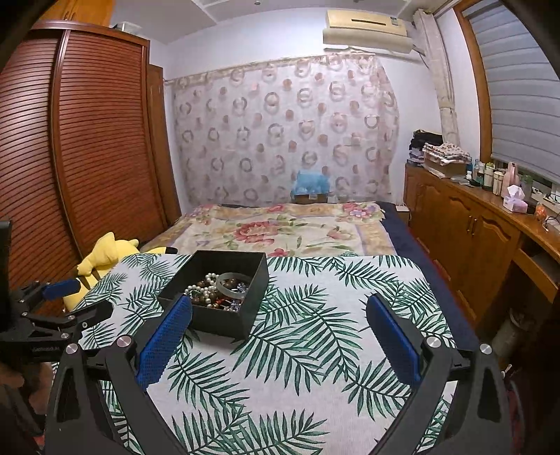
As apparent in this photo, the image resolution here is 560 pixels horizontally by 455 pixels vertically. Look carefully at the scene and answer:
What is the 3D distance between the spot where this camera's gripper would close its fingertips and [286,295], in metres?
0.204

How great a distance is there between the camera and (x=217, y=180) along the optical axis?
220.1 centimetres

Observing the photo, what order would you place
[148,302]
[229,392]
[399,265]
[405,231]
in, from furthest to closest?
1. [405,231]
2. [399,265]
3. [148,302]
4. [229,392]

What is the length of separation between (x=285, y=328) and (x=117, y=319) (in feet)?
0.965

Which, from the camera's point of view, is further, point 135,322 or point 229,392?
point 135,322

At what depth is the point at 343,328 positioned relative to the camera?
25.4cm

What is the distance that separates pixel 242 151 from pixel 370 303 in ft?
7.115

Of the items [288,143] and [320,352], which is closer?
[320,352]

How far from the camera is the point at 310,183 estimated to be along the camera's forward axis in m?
2.040

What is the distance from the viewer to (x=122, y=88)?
781mm

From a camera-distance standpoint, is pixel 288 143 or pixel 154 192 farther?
pixel 288 143

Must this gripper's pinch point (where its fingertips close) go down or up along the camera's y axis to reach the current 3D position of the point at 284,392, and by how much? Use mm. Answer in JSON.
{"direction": "down", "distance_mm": 129}

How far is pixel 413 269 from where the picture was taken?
0.333 meters

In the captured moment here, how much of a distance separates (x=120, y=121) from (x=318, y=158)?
1.731 meters

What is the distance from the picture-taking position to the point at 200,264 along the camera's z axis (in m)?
0.360

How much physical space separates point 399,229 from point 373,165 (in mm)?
1056

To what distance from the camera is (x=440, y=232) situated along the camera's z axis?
129.2 centimetres

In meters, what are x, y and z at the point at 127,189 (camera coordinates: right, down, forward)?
(-0.879, -0.271, 1.006)

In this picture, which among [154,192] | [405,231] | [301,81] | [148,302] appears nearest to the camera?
[148,302]

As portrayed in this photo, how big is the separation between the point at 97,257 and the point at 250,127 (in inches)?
71.26

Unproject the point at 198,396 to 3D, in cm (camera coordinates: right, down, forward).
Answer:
(-9.0, 18.0, 18.0)

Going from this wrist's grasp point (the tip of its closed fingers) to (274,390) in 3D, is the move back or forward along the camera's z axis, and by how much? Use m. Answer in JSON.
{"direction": "forward", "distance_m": 0.059}

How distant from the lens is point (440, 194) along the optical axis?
1.267 m

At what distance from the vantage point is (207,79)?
5.607 ft

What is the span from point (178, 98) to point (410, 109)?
2424 millimetres

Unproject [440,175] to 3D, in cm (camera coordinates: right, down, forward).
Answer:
(121.4, -45.4, 124.0)

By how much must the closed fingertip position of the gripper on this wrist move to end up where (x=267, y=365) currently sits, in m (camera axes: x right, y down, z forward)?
(-0.015, 0.114, 0.089)
